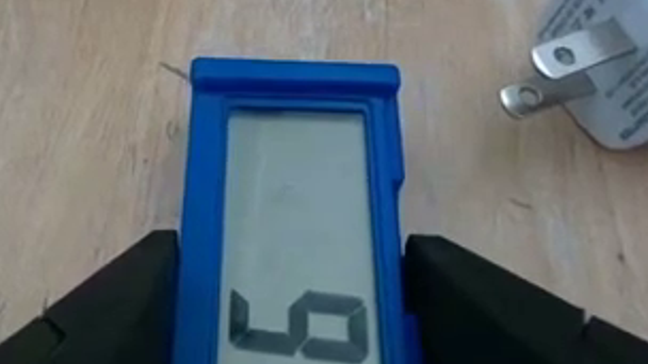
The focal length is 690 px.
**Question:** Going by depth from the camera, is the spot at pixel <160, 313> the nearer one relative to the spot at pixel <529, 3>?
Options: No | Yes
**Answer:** Yes

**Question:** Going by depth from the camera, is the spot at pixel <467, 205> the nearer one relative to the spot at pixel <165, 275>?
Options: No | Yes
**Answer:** No

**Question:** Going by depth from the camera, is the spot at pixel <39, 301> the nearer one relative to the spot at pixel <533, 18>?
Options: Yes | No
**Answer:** Yes

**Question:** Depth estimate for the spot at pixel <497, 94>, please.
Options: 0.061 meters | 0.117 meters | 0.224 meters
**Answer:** 0.117 meters

